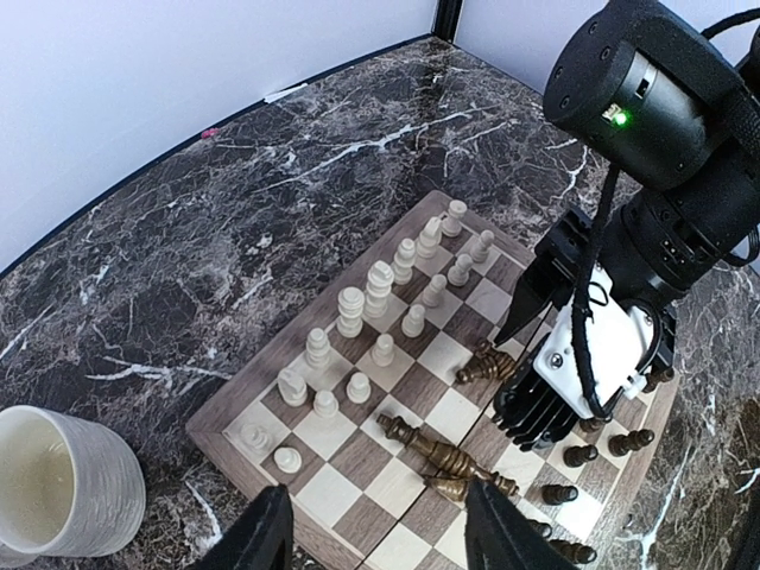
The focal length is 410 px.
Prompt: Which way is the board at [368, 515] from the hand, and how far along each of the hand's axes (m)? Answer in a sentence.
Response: You'd move 0.004 m left, 0.132 m down and 0.085 m forward.

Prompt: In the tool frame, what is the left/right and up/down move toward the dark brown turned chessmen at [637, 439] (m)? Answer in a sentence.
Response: The in-plane displacement from the gripper axis to the dark brown turned chessmen at [637, 439] amounts to 0.180 m right and 0.099 m down.

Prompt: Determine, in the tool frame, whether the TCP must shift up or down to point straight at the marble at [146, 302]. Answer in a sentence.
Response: For pointing at the marble at [146, 302], the required vertical shift in the tool frame is down.

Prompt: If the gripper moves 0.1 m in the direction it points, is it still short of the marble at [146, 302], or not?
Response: Yes

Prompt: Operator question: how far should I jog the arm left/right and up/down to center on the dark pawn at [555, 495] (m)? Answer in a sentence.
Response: It needs 0.117 m right and 0.127 m down.

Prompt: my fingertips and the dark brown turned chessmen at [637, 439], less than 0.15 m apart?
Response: No

